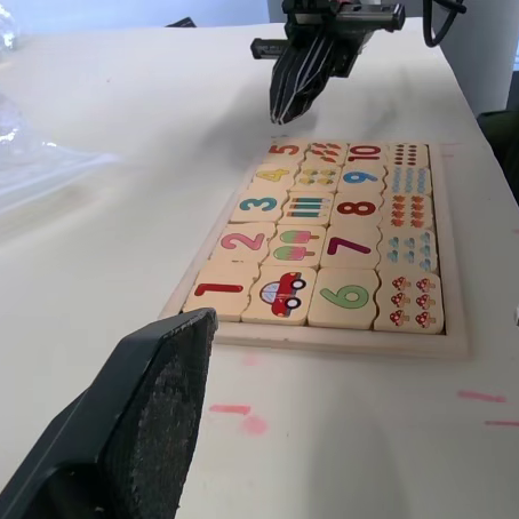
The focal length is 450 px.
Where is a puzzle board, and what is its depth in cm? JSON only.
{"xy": [327, 256], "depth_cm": 21.6}
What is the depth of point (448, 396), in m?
0.158
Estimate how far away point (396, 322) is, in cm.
18.1
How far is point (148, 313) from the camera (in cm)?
19.6
